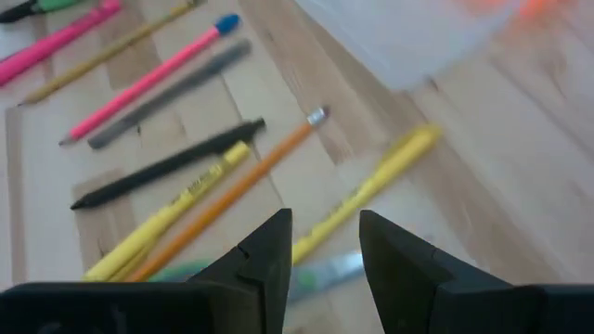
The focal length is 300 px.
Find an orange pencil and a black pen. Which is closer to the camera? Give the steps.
Orange pencil: at (153, 265), depth ≈ 18.6 cm
Black pen: at (217, 144), depth ≈ 21.9 cm
Depths: 18.6 < 21.9
Answer: orange pencil
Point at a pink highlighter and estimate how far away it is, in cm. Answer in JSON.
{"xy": [28, 57], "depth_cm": 27.0}
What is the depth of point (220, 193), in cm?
20.9
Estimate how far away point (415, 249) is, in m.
0.07
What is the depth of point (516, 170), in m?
0.20
